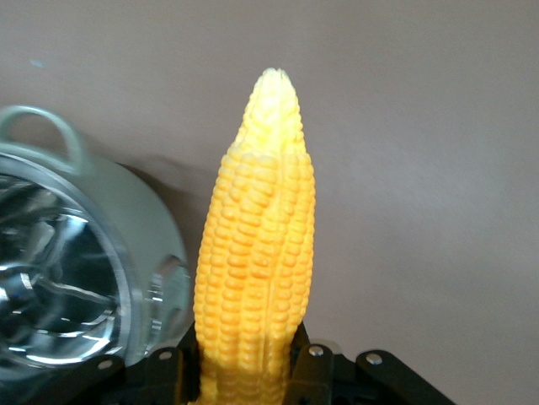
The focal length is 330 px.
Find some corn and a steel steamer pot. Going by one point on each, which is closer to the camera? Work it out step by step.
Corn: pixel (255, 255), depth ≈ 11.1 cm
Steel steamer pot: pixel (90, 202), depth ≈ 23.0 cm
Comparison: 11.1 < 23.0
Closer to the camera: corn
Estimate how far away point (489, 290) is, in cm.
36.2
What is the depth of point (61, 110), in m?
0.36
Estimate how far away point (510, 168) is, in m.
0.35
